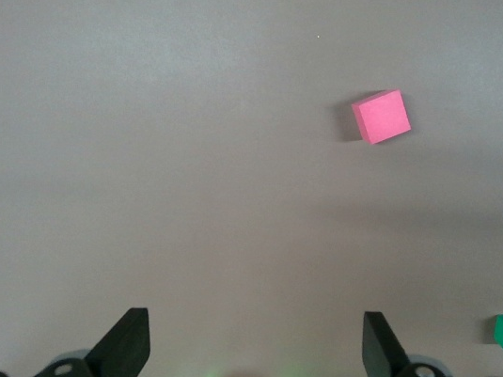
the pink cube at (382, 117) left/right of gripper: right
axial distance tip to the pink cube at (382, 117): 0.361m
